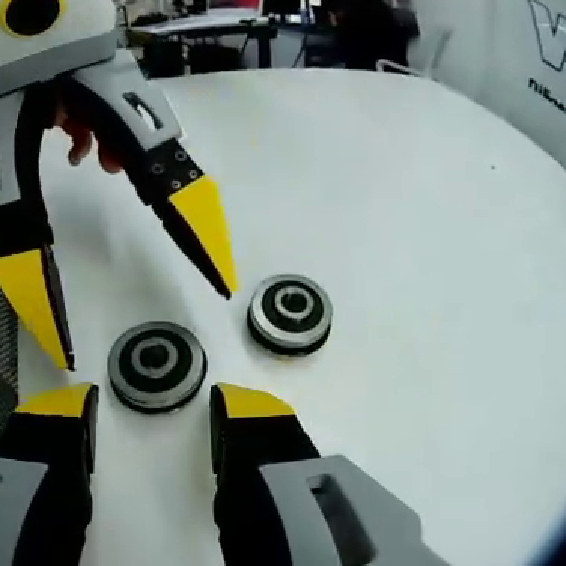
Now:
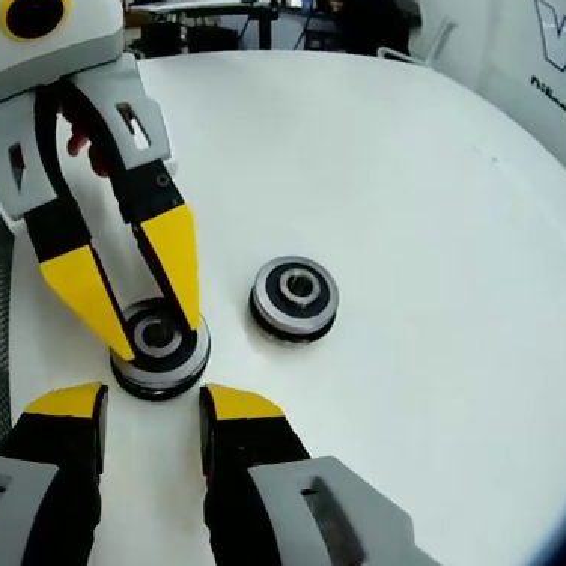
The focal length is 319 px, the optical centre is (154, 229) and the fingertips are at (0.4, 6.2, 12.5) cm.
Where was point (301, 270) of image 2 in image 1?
[295, 287]
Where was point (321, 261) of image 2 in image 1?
[314, 277]
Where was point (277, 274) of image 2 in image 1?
[272, 292]
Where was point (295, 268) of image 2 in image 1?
[289, 286]
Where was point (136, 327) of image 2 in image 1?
[133, 349]
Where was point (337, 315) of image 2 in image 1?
[332, 329]
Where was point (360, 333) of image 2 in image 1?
[359, 342]
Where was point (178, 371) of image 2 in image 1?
[174, 390]
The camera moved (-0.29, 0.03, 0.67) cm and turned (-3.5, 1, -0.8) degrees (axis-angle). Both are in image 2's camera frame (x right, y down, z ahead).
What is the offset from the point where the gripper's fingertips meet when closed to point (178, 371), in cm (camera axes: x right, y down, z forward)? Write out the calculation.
In image 1: (174, 390)
Lens distortion: too large to triangulate
Estimated depth ~ 11.6 cm
Right of the camera ~ 0.9 cm
Down from the camera ~ 5.6 cm
From the fingertips = (right, down, depth) - fingertips = (0.9, 5.6, 11.6) - (0.4, 6.2, 12.5) = (0.5, -0.6, -0.9) cm
Would closing now pinch that exact spot? yes
